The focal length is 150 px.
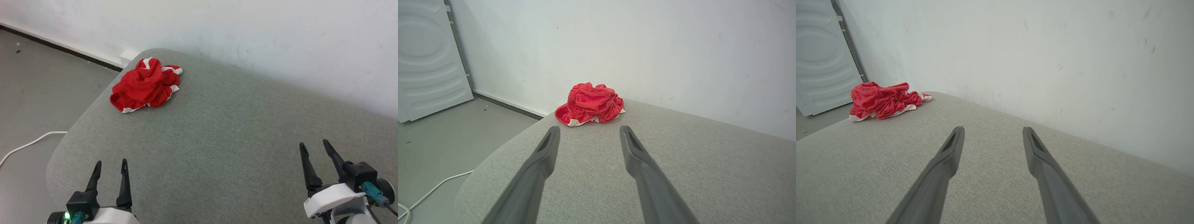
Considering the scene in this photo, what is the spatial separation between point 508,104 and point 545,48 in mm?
607

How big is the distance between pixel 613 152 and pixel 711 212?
0.166 meters

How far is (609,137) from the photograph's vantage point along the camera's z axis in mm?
331

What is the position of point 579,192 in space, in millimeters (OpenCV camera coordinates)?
(-27, 122, 235)

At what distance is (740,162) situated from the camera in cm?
27.5

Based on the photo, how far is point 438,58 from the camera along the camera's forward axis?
0.939 m

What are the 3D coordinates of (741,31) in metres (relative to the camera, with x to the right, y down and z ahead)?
(0.428, -0.236, 0.428)

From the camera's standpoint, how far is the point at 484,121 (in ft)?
3.272

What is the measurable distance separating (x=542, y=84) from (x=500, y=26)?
1.332ft

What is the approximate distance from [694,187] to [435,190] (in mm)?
876

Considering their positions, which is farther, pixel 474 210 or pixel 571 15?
pixel 571 15

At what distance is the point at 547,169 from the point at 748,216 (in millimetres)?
284

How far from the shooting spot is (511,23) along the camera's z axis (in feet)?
2.608

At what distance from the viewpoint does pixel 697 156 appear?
0.934 ft

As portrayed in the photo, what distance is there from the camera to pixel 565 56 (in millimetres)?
744

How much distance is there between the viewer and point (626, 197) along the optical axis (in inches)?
8.91

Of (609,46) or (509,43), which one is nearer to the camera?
(609,46)

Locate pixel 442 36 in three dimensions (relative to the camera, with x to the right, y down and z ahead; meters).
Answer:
(-1.009, -0.492, 0.919)

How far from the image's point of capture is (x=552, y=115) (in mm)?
433

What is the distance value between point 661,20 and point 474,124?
3.827ft

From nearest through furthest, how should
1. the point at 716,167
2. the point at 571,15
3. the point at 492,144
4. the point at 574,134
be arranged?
the point at 716,167, the point at 574,134, the point at 571,15, the point at 492,144

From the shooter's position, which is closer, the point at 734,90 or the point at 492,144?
the point at 734,90

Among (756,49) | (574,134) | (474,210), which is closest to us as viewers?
(474,210)
